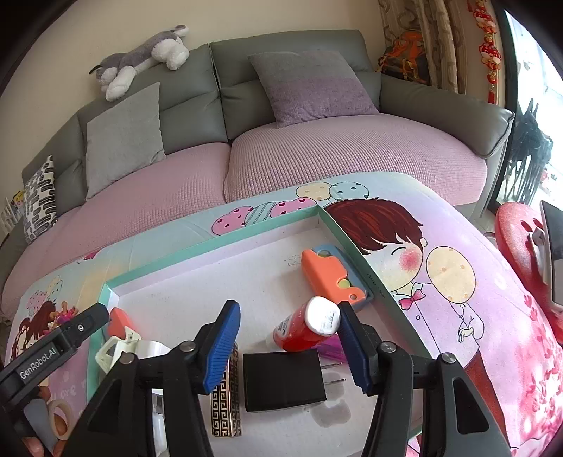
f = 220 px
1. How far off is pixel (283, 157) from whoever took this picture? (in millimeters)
around 431mm
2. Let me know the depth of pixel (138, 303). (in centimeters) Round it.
around 21cm
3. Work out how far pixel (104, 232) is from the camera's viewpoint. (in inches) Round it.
around 14in
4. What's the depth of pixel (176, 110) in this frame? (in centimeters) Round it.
around 68cm
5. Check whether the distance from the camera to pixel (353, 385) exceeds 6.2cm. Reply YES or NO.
YES
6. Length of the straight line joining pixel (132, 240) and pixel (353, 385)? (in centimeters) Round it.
around 38cm
